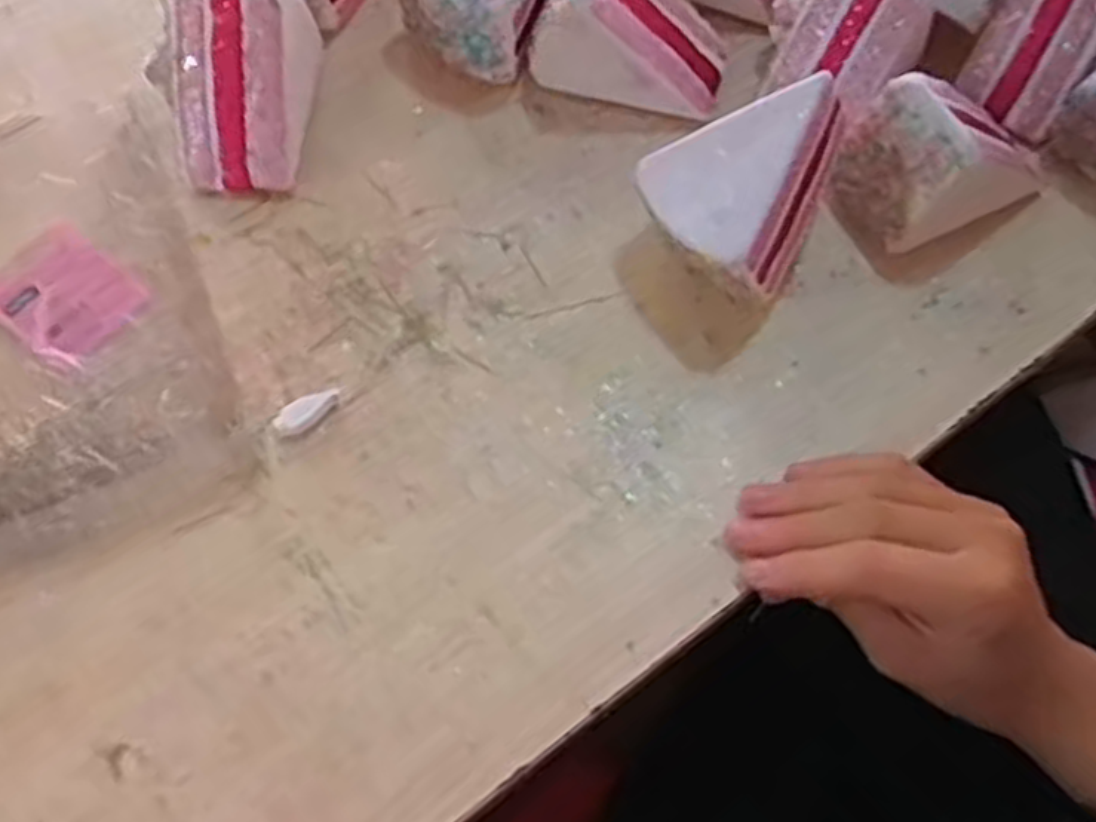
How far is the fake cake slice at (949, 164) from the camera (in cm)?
46.0
